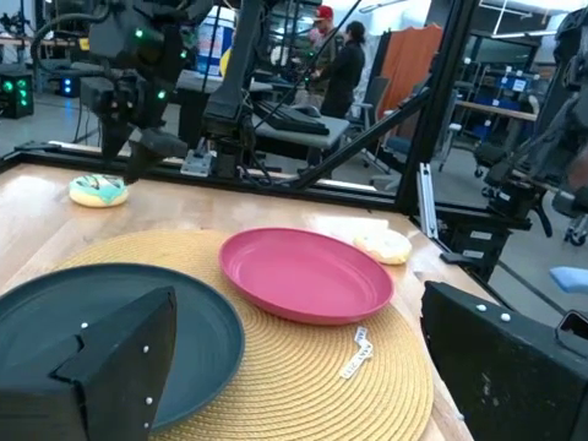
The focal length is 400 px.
estimated depth of the surface at 129,410 (millimetres) ... 73
the surface at 152,213 camera range (millimetres) ... 576
estimated depth of the surface at 262,129 (millimetres) ... 1057
distance the surface at 217,128 to the surface at 85,147 (millimetres) ... 295
camera-to-surface at 85,147 distance (millimetres) ... 770
lens-to-surface at 217,128 distance (millimetres) ... 702
the surface at 506,316 depth estimate (millimetres) ... 84
distance from camera to the surface at 124,42 (millimetres) ... 416
